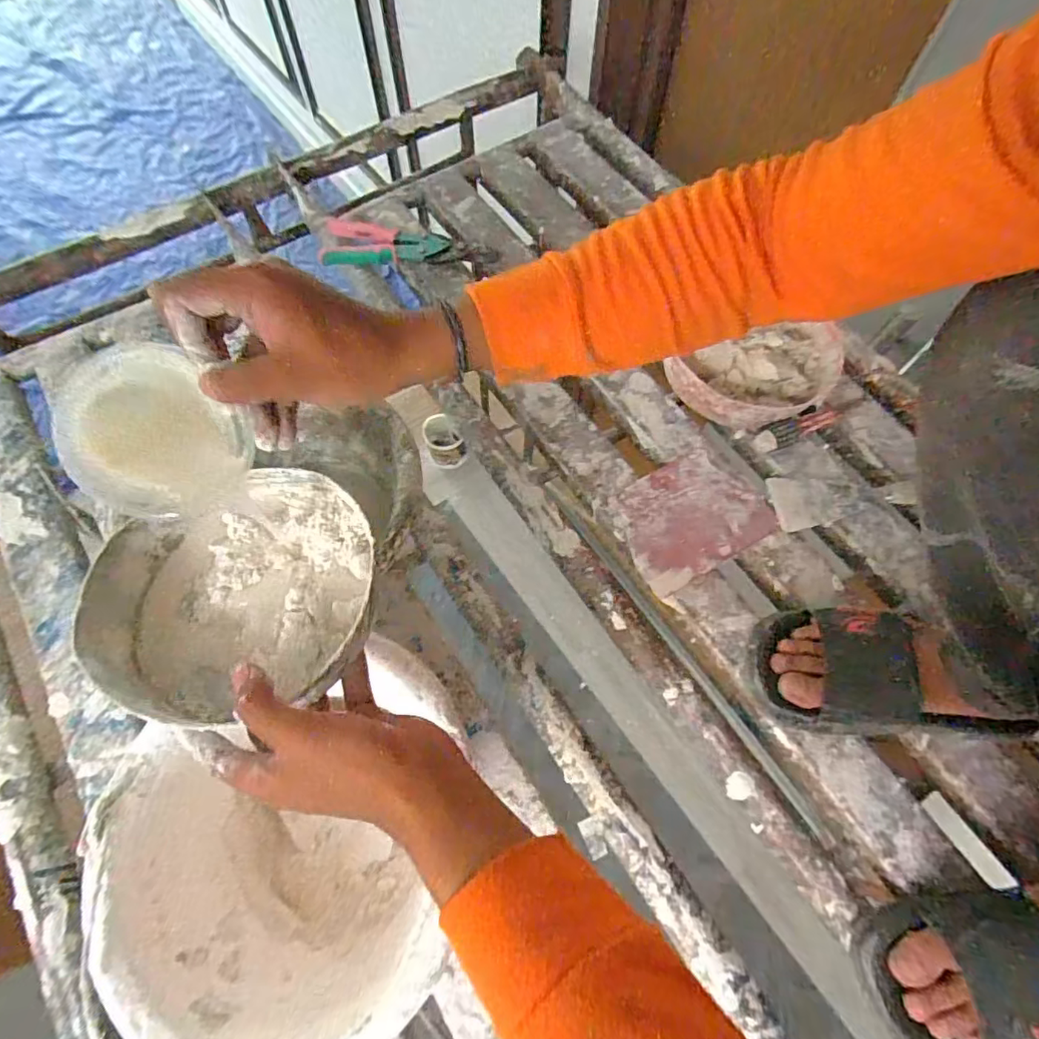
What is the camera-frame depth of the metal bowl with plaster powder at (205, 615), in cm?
35.5
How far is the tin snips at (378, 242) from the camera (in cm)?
76.8
